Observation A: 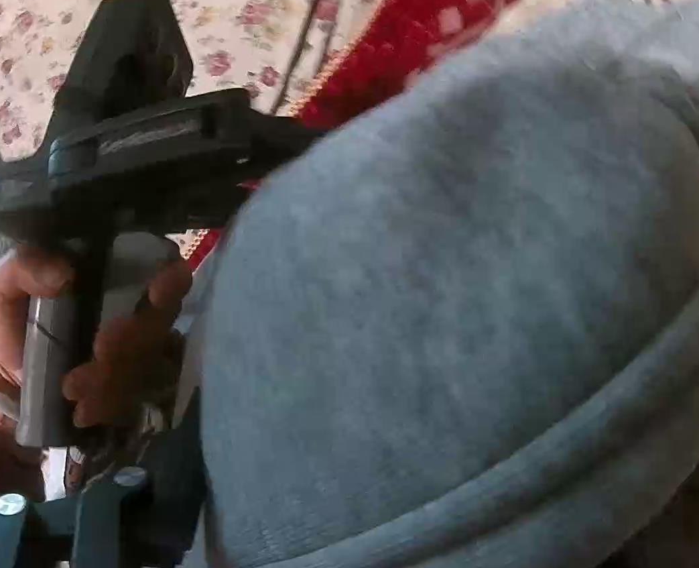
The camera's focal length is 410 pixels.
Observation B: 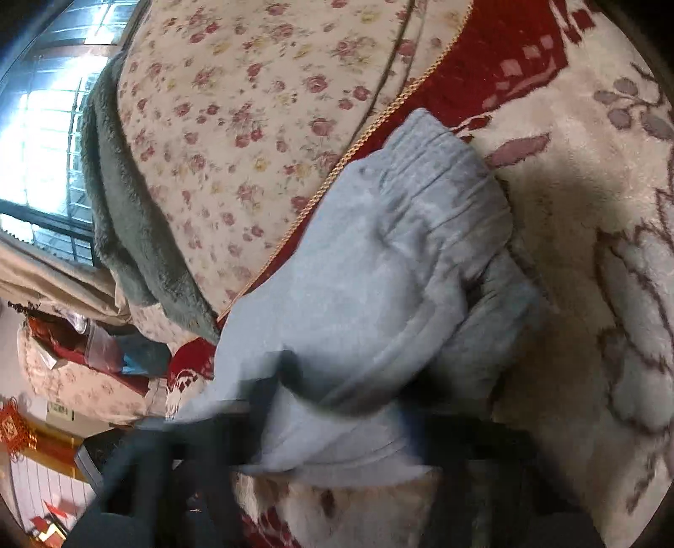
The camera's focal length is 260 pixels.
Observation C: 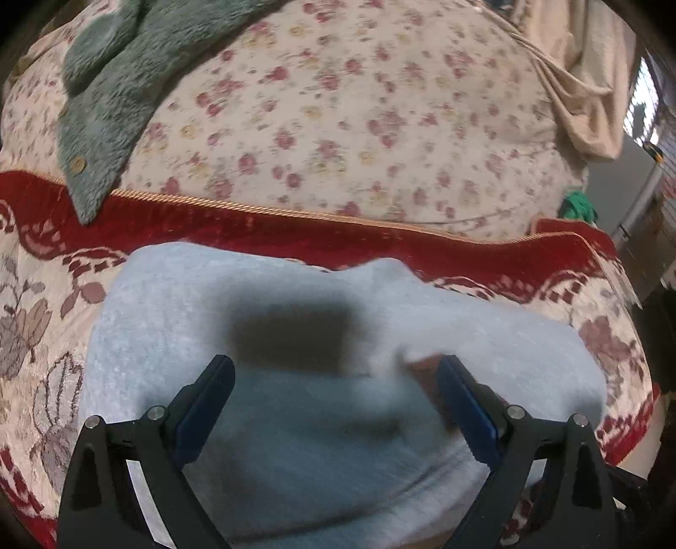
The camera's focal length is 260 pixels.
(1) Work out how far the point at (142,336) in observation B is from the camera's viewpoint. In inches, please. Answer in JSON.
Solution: {"result_in": 38.6}
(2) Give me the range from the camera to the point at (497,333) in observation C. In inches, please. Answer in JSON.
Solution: {"result_in": 8.3}
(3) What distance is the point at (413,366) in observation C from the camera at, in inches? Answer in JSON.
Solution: {"result_in": 6.1}
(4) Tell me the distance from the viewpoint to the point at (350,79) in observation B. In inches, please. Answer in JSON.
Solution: {"result_in": 9.0}
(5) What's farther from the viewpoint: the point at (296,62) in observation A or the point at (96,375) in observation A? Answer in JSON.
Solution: {"result": "point at (296,62) in observation A"}
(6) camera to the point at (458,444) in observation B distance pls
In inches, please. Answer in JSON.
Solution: {"result_in": 2.4}
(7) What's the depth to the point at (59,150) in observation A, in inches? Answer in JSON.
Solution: {"result_in": 4.1}
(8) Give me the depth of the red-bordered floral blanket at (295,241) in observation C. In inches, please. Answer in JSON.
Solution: {"result_in": 13.5}
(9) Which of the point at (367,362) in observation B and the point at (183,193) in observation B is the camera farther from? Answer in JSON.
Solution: {"result": "point at (183,193) in observation B"}
